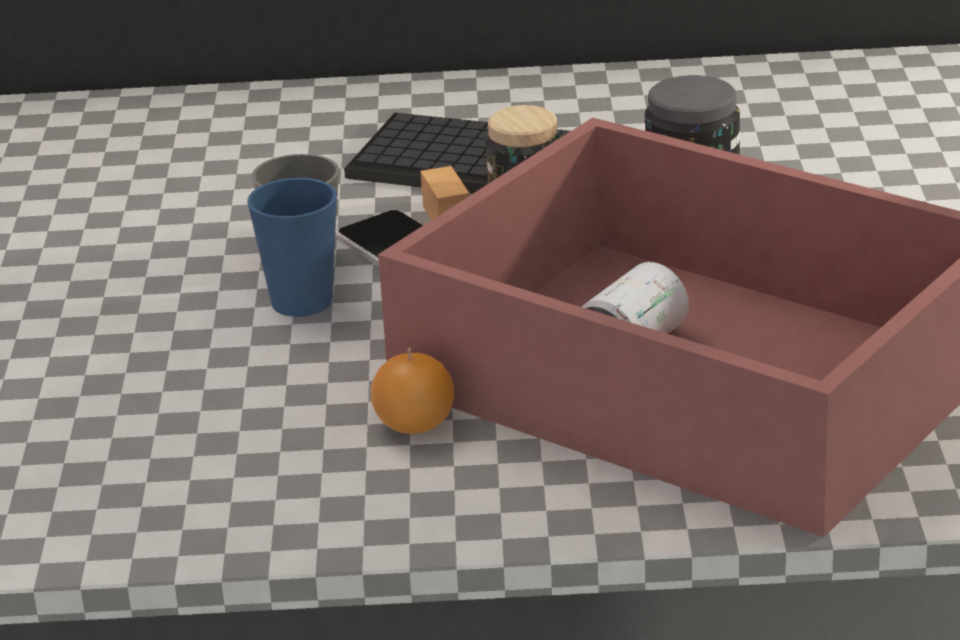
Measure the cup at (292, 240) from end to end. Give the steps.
Real span: about 11.9 cm
Edges: (292, 178), (292, 316)
Apparent span = 316 - 178 = 138 px
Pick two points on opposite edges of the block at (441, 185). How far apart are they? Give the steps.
Real span: about 3.9 cm
Edges: (422, 198), (457, 176)
Apparent span = sqrt((457 - 422)^2 + (198 - 176)^2) = 41 px
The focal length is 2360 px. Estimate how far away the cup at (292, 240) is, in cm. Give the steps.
Depth = focal length * real span / apparent span = 2360 * 11.9 / 138 = 203.5 cm
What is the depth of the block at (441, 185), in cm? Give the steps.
Depth = focal length * real span / apparent span = 2360 * 3.9 / 41 = 224.5 cm
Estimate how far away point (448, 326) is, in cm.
183.8
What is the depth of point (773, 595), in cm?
267.1
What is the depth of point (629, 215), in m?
2.063
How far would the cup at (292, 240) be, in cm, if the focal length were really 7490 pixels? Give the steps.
Depth = focal length * real span / apparent span = 7490 * 11.9 / 138 = 645.9 cm
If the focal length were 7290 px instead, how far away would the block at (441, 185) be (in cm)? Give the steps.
Depth = focal length * real span / apparent span = 7290 * 3.9 / 41 = 693.4 cm
